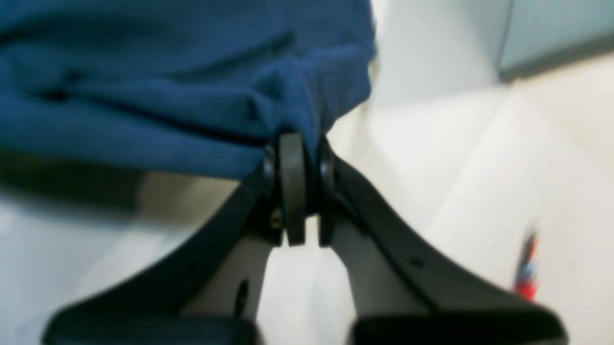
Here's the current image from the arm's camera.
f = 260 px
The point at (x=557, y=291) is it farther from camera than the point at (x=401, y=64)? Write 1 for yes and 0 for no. 1
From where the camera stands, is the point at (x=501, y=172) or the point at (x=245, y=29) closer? The point at (x=245, y=29), it seems.
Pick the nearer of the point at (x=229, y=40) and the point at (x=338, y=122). The point at (x=229, y=40), by the look of it.
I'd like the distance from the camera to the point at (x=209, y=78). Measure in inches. Roughly 6.8 inches from the viewpoint.
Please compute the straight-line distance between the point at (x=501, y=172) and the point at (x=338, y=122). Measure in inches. Looks like 7.3 inches.
